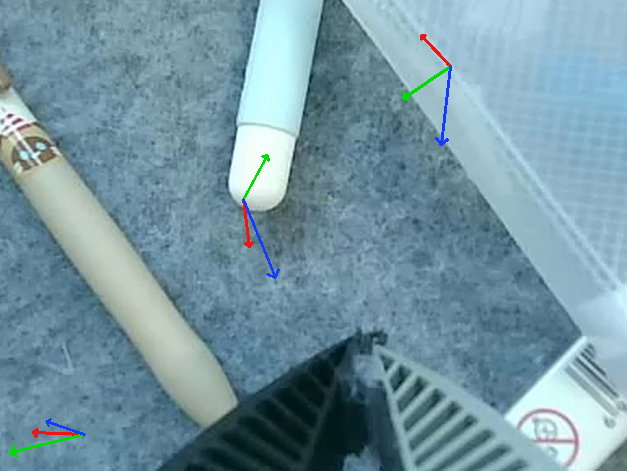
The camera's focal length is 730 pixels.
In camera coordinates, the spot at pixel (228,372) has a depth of 0.14 meters.
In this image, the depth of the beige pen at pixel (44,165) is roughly 0.15 meters.
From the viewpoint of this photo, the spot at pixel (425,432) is 0.10 meters away.
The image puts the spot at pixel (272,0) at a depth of 0.14 meters.
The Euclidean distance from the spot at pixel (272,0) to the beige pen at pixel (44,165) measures 0.05 meters.
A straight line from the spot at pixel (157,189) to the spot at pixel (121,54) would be 0.03 meters long.
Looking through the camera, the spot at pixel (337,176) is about 0.14 meters away.
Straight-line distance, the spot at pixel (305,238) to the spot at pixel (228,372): 0.03 meters.
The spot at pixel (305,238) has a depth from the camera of 0.14 meters.
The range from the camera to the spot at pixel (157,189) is 0.15 meters.
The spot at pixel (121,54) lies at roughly 0.15 meters from the camera.
